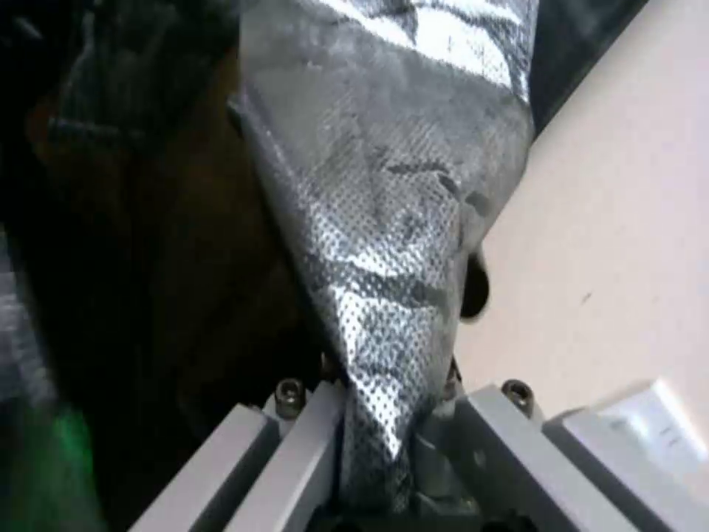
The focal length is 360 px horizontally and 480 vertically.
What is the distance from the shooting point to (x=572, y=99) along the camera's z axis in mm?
460

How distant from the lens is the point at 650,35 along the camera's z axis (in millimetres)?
410

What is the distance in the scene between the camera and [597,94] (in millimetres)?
443

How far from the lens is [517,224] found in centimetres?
49.5

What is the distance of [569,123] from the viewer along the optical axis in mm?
461

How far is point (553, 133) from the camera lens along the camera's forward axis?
472 millimetres

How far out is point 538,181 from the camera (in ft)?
1.584

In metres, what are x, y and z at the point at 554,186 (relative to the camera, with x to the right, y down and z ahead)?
(0.259, -0.079, 0.469)

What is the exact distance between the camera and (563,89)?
450 millimetres

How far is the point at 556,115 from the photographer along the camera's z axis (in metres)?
0.470
